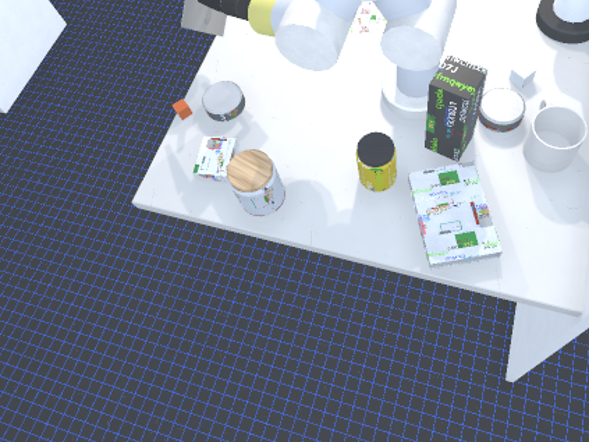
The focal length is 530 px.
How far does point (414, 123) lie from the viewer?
1.018 meters

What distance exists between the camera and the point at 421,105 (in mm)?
991

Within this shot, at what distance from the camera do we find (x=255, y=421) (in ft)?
5.068

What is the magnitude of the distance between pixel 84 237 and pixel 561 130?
1.563 metres

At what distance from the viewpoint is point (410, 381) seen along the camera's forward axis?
1507mm

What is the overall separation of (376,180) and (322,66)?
0.221 meters

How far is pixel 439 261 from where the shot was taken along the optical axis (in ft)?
2.858

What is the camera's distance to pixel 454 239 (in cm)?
88.1

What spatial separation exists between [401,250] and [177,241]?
3.508 feet

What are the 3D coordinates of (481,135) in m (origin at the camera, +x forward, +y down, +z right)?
(0.980, -0.162, 0.358)

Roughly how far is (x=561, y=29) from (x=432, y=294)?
851 millimetres

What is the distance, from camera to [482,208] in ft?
2.931

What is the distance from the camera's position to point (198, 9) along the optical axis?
1016 mm

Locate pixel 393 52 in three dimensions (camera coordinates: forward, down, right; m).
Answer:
(0.878, -0.289, 0.170)
